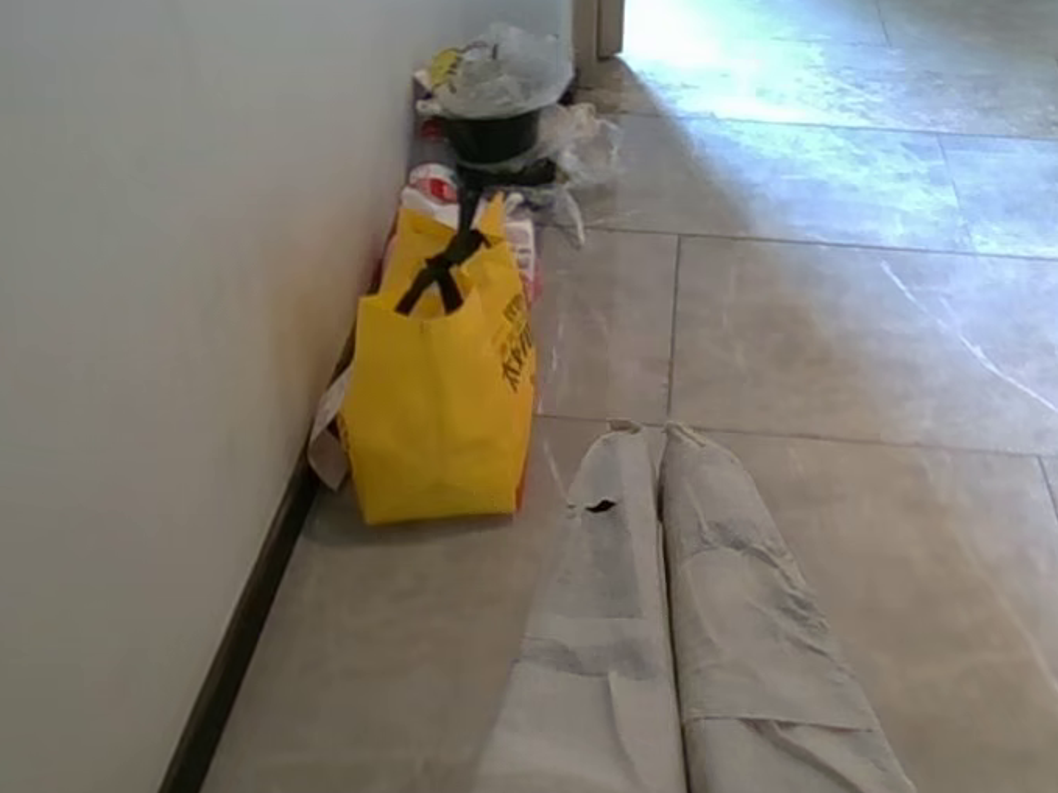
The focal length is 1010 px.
**What size is the bag at (441, 380) along its longest edge? In cm, please. Return JSON.**
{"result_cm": 29.7}

